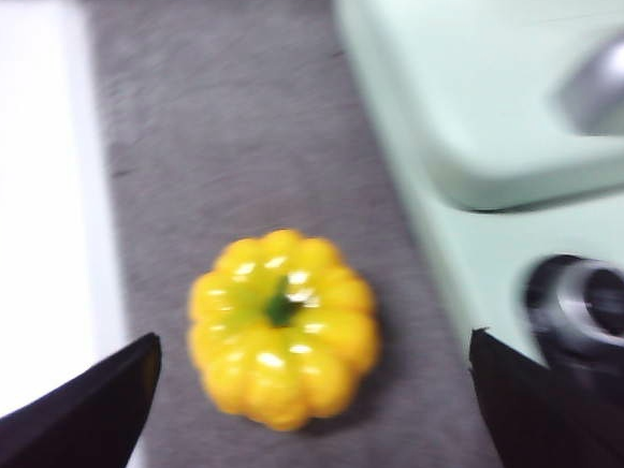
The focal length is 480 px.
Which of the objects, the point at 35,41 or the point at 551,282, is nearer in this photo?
the point at 551,282

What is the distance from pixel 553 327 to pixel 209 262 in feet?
0.534

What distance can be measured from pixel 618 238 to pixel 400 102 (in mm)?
112

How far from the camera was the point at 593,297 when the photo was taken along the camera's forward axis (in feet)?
0.582

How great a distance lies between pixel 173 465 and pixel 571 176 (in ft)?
0.690

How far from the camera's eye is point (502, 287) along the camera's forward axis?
0.198 m

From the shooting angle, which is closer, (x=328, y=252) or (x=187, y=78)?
(x=328, y=252)

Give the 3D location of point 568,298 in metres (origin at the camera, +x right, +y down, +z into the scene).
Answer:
(0.095, 0.024, 0.180)

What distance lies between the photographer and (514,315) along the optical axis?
0.194 m

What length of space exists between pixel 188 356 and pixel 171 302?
0.029 metres

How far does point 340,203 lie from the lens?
27.4cm

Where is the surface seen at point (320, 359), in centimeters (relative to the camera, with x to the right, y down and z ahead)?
(0.3, 4.5, 17.6)

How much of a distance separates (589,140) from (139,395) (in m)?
0.185

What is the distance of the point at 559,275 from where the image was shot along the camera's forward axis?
0.189 m

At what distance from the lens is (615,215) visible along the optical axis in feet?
0.705

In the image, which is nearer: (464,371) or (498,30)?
(498,30)

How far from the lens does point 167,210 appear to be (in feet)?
0.870

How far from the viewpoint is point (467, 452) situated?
22.4 centimetres

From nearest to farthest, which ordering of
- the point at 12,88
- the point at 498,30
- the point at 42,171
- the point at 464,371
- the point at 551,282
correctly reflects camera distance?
1. the point at 551,282
2. the point at 498,30
3. the point at 464,371
4. the point at 42,171
5. the point at 12,88

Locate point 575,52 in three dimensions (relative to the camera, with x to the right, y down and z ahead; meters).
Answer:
(0.114, -0.079, 0.209)

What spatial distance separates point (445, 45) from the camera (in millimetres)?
209

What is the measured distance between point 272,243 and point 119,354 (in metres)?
0.106

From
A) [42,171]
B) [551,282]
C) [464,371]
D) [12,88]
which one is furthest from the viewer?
[12,88]
